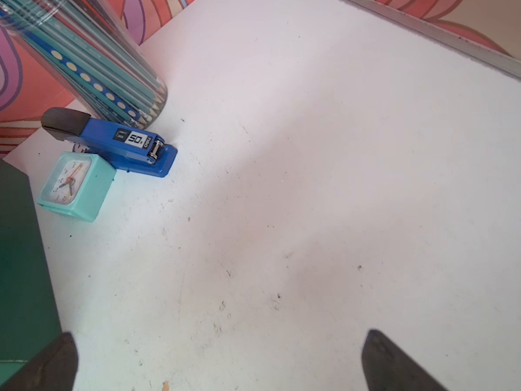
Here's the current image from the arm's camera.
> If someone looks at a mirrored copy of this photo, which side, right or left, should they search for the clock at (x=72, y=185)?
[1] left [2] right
2
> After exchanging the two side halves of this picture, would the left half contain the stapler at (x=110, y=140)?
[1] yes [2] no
2
